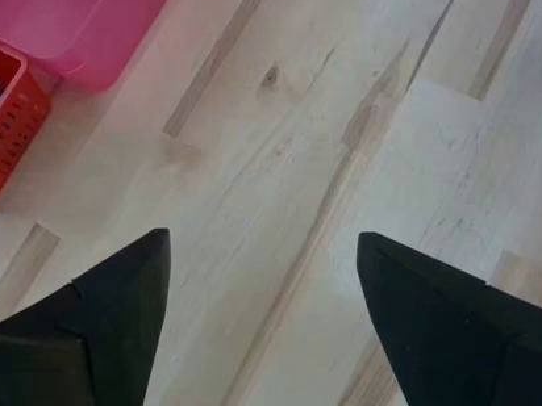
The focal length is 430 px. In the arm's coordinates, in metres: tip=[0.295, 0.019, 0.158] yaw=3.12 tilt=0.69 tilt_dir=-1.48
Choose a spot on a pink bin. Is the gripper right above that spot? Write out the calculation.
Pink bin: pixel (71, 11)
Spot straight below the gripper: (266, 289)
Gap right in the picture: about -0.145 m
Gap up in the picture: about 0.209 m
Picture right, in the arm's axes = (cos(yaw), sin(yaw)) = (cos(3.12), sin(3.12)) = (-1.000, 0.022)
Picture up, in the arm's axes = (-sin(yaw), cos(yaw)) = (-0.022, -1.000)
Move = gap right * picture right + gap up * picture up = -0.145 * (-1.000, 0.022) + 0.209 * (-0.022, -1.000) = (0.140, -0.212) m
Goal = tip + move = (0.295, 0.019) + (0.140, -0.212) = (0.435, -0.193) m
Length of the move = sqrt(0.140^2 + (-0.212)^2) = 0.254 m
Lined up (within 0.02 m)? 0.254 >= 0.02, so no
